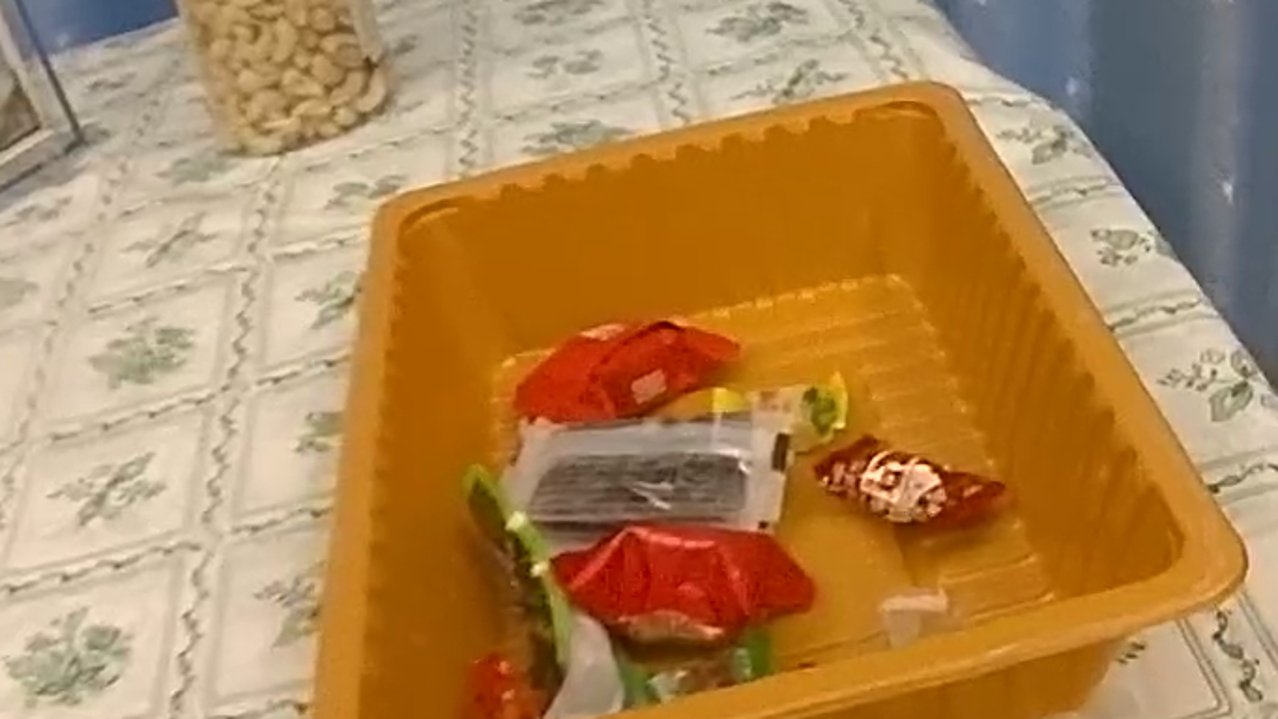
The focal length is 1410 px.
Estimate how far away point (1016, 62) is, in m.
1.138
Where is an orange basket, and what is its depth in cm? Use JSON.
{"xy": [856, 236], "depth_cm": 50.8}
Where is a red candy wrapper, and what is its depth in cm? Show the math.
Location: (616, 371)
Edges: (518, 382), (732, 361)
Apparent span = sqrt((732 - 518)**2 + (382 - 361)**2) = 215 px
True span ~ 7.3 cm
Distance = focal length * true span / apparent span = 1410 * 7.3 / 215 = 47.9 cm
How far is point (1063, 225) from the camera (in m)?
0.531
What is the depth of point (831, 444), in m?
0.450
